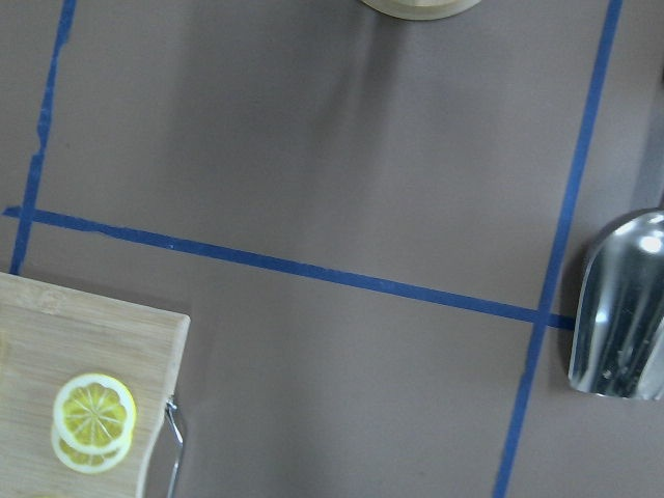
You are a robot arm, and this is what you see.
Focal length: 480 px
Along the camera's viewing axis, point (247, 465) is 371 mm out.
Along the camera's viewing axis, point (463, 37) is 359 mm out.
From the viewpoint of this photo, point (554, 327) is 367 mm away.
